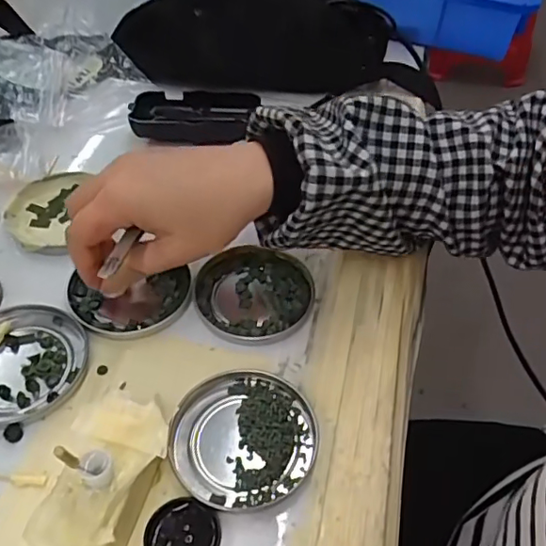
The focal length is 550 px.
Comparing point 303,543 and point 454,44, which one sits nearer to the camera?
point 303,543

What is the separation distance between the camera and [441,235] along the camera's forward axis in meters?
0.36

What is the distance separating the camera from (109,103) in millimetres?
506

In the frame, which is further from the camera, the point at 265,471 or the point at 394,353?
the point at 394,353

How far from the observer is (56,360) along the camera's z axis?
33.6 cm

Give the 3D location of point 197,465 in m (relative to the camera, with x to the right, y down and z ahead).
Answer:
(-0.040, 0.104, 0.298)

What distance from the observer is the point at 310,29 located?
20.48 inches

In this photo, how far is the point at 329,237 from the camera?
35.8 centimetres

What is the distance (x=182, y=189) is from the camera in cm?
31.8

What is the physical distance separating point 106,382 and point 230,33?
0.36 metres

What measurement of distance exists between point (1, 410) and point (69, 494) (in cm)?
8.9

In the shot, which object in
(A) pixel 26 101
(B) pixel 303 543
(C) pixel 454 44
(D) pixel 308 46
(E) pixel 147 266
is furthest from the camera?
(C) pixel 454 44

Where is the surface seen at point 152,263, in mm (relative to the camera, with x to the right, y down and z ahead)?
(-73, -6, 340)

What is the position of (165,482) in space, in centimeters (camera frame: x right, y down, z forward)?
(-5.6, 11.0, 29.2)

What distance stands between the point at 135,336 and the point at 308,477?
13.6cm

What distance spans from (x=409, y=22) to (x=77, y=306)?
467mm

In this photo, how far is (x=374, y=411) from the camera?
0.32 metres

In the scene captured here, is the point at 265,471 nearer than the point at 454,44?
Yes

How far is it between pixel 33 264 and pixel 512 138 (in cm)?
33.5

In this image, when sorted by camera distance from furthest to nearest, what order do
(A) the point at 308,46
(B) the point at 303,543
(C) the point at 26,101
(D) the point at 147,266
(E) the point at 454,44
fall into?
(E) the point at 454,44
(A) the point at 308,46
(C) the point at 26,101
(D) the point at 147,266
(B) the point at 303,543

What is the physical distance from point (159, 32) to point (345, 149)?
31.9cm

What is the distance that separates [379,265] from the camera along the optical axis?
15.13 inches

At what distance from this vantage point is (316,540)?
0.27 metres
